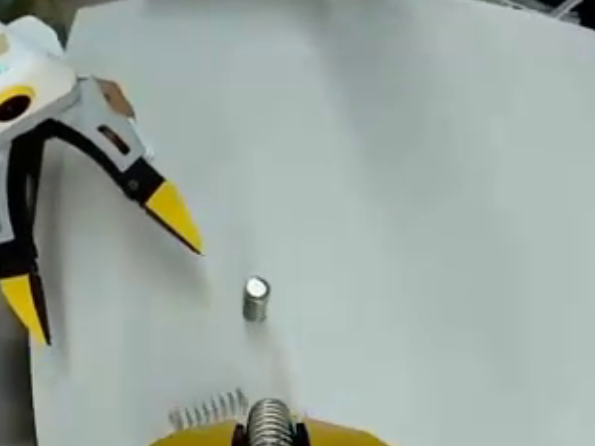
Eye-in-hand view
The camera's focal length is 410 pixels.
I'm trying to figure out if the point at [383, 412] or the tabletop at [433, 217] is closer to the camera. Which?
point at [383, 412]
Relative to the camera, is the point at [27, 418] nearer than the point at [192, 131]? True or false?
True.
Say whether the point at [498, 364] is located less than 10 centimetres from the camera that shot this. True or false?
False.
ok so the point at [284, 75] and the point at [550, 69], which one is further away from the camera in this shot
point at [550, 69]
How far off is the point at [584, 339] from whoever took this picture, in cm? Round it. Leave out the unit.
30
